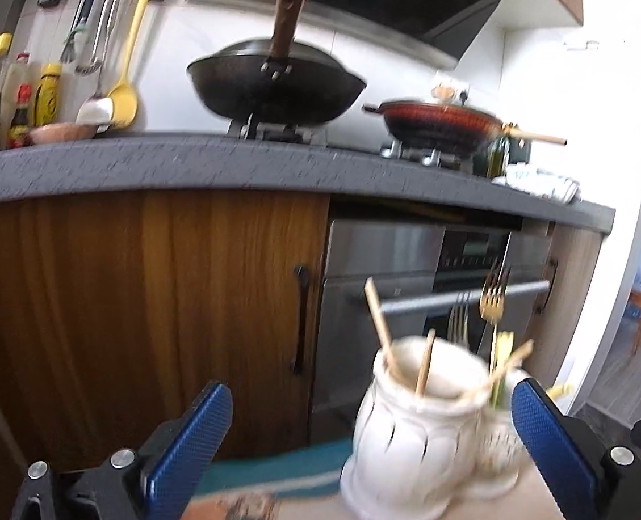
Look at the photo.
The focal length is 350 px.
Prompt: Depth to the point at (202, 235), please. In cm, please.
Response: 35.6

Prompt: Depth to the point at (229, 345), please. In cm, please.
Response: 40.7

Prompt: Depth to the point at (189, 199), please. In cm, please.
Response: 33.9

